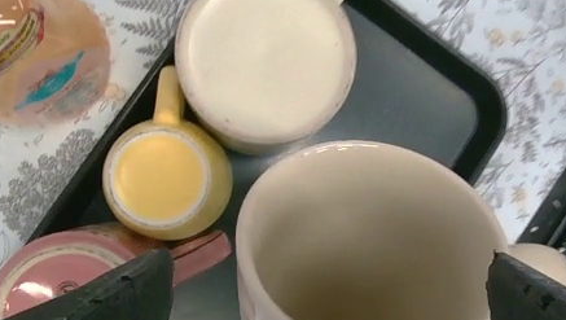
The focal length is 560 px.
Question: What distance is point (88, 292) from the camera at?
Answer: About 110 millimeters

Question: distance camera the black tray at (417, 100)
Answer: About 437 millimeters

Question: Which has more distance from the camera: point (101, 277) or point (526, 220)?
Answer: Point (526, 220)

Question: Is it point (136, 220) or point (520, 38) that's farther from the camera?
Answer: Point (520, 38)

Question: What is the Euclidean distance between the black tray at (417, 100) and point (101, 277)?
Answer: About 356 millimeters

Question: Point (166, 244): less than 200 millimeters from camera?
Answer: No

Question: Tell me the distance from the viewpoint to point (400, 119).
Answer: About 435 millimeters

